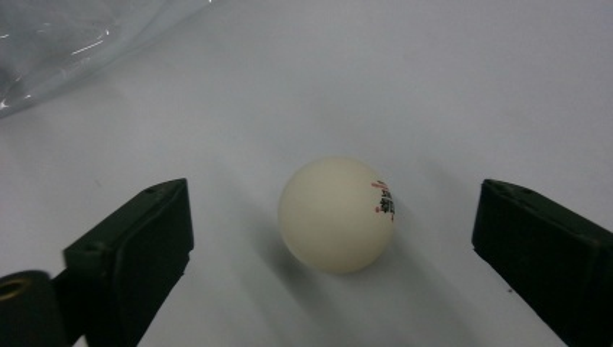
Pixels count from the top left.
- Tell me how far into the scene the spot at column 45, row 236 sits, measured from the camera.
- In camera coordinates, the spot at column 45, row 236 has a depth of 127 millimetres.
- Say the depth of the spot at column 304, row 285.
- The spot at column 304, row 285 lies at roughly 118 millimetres from the camera.
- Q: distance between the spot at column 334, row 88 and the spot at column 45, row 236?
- The direct distance between the spot at column 334, row 88 and the spot at column 45, row 236 works out to 141 millimetres.
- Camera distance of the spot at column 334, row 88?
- The scene depth at the spot at column 334, row 88 is 155 millimetres.
